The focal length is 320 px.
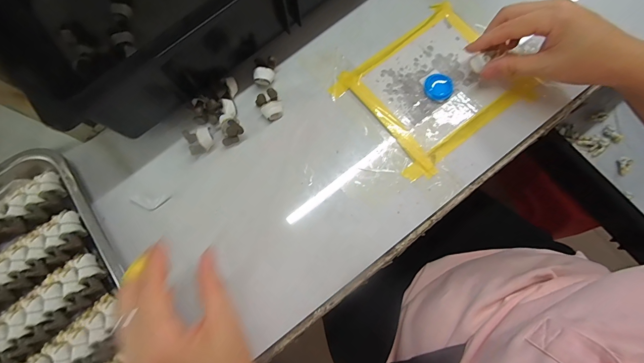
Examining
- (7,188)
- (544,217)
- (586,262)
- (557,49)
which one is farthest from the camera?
(544,217)

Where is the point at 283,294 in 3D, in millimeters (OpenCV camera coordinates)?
(-36, 106, 302)

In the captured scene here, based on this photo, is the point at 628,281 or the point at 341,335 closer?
the point at 628,281

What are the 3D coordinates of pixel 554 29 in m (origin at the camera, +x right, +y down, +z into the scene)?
(0.194, -0.127, 0.268)

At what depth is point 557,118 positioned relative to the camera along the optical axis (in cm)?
33.5

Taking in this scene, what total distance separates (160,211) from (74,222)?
0.256ft

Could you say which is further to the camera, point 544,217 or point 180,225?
point 544,217

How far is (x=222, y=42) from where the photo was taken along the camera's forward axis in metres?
0.358

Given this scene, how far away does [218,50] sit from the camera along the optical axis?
0.348 meters

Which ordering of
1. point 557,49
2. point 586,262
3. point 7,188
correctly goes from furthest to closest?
point 586,262 → point 7,188 → point 557,49

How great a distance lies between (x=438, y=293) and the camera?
0.389 meters

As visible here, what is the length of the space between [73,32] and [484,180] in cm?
45.8

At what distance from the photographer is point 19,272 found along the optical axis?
0.954 feet

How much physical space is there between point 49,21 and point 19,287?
27.5 cm

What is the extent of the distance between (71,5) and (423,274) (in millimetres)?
529

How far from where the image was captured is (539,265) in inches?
14.23

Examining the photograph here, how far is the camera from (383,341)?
446mm

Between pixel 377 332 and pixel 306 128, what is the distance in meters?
0.304

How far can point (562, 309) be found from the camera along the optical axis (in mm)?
246

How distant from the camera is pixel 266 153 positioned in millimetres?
333

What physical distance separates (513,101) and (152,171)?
38.1 centimetres

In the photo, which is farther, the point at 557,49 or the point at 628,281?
the point at 557,49

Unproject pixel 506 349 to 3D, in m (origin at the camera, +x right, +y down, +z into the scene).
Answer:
(0.145, 0.132, 0.255)
